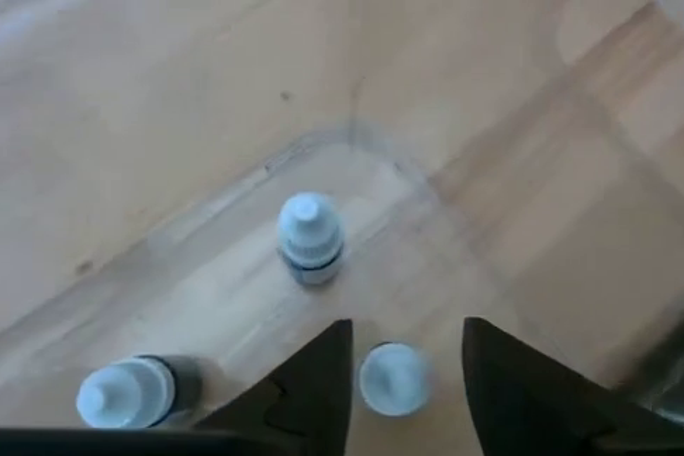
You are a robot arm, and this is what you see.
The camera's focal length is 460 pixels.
(1) If x runs from the photo's left edge rightward, is the small bottle at (140, 393)'s x minus the cap at (393, 375)'s x negative?
Solution: yes
(2) If the arm is centered on the small bottle at (140, 393) and needs to be centered on the cap at (393, 375), does it move right or left in the camera view?
Solution: right
